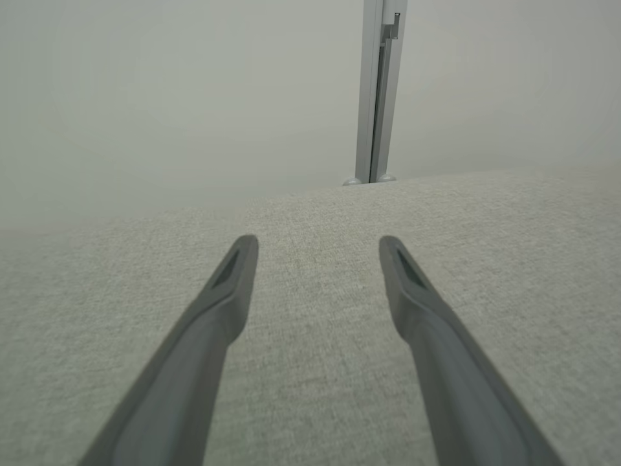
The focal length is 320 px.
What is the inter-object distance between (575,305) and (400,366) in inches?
3.44

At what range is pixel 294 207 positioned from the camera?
0.773 feet

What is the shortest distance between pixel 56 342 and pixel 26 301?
0.04 metres

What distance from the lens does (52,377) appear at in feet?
0.39

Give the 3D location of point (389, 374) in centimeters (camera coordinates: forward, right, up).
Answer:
(11.1, 2.8, -5.0)

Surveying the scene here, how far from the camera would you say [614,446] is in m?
0.09

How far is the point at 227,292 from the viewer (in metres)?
0.08

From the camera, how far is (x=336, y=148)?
0.55m

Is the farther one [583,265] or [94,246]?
[94,246]

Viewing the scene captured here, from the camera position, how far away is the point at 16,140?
45.9cm

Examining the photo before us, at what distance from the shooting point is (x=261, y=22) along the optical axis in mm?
433

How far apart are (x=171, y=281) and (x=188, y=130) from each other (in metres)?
0.39

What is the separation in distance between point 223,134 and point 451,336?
0.50 metres

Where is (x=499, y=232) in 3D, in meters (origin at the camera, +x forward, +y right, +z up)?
(0.186, 0.115, 0.001)

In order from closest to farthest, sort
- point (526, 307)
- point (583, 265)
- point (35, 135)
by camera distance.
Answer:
point (526, 307) < point (583, 265) < point (35, 135)

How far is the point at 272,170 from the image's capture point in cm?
54.9

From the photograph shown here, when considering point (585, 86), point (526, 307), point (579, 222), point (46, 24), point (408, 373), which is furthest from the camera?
point (585, 86)

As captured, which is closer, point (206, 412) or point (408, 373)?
point (206, 412)

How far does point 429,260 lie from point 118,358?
14.7 centimetres

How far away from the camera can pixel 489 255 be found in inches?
6.52

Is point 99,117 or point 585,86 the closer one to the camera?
point 99,117

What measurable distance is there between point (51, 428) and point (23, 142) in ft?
1.73

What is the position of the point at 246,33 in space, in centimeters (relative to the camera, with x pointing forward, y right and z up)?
(43.7, -9.0, 28.1)
